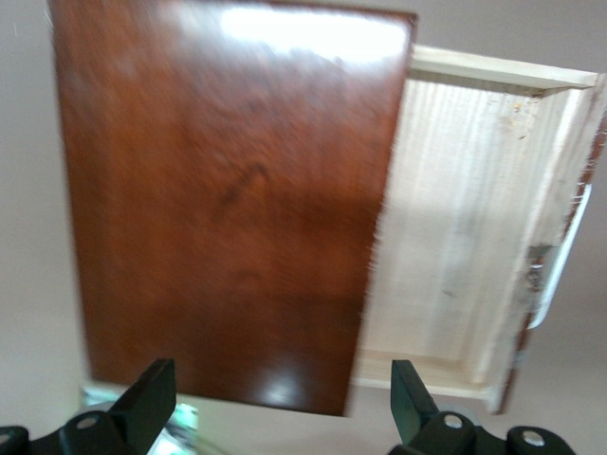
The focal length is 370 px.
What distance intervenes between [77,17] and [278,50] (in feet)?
0.473

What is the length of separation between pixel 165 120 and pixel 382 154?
16.4 centimetres

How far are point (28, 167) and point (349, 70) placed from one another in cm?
49.5

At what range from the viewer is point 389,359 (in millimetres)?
412

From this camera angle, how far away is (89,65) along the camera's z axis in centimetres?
26.7

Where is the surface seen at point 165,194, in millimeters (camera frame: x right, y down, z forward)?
(-112, -29, 292)

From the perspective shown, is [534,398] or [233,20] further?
[534,398]

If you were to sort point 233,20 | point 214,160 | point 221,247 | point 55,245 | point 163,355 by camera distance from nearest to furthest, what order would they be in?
point 233,20 → point 214,160 → point 221,247 → point 163,355 → point 55,245

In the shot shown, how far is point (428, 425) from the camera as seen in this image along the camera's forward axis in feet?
0.338

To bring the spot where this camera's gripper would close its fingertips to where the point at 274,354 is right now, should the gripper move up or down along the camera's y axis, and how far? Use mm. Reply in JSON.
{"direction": "down", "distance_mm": 48}

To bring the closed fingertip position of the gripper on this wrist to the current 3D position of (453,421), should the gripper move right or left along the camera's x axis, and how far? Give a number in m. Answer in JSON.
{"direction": "right", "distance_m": 0.052}

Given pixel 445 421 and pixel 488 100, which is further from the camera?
pixel 488 100

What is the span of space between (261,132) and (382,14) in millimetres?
115

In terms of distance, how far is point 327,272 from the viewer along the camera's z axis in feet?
0.992

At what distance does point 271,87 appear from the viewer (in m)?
0.263

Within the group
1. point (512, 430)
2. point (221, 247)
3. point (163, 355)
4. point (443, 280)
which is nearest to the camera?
point (512, 430)

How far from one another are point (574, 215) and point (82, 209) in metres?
0.412

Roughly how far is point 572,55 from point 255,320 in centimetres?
46.6

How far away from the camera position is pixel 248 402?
0.348 meters

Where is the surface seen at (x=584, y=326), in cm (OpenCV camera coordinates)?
(40.3, 13.8, 52.8)

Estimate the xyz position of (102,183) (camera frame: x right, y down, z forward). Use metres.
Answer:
(-0.163, -0.039, 0.293)

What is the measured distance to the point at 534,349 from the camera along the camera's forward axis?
1.786ft

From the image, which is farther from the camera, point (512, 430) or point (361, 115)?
point (361, 115)

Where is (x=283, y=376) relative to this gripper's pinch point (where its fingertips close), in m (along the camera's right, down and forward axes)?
(-0.011, 0.071, 0.173)

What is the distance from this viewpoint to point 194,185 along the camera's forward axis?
28.8 centimetres

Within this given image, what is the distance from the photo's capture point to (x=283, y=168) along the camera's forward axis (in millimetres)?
279

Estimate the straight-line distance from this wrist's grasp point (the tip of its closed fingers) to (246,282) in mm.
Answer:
153
